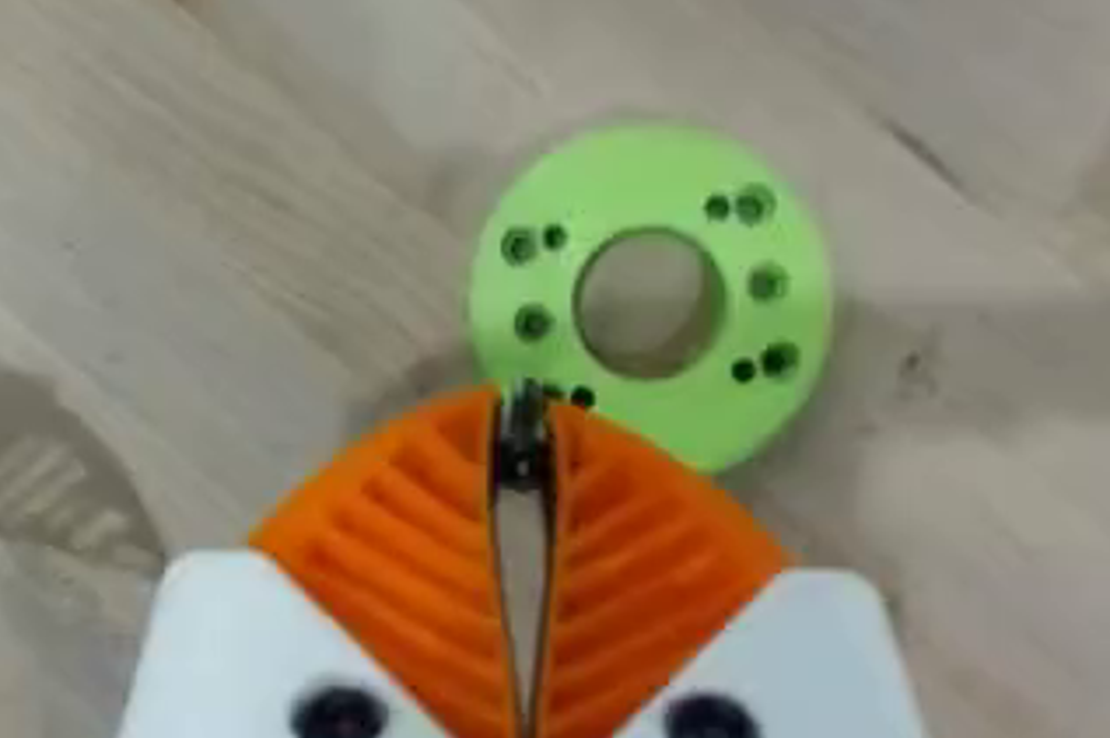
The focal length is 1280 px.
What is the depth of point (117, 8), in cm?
33.9
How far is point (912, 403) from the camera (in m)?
0.329
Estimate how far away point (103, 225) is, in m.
0.342
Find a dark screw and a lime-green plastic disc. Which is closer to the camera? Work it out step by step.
Dark screw: at (709, 722), depth ≈ 14.2 cm
Lime-green plastic disc: at (649, 180), depth ≈ 31.2 cm
Compare the depths: 14.2 < 31.2
Answer: dark screw
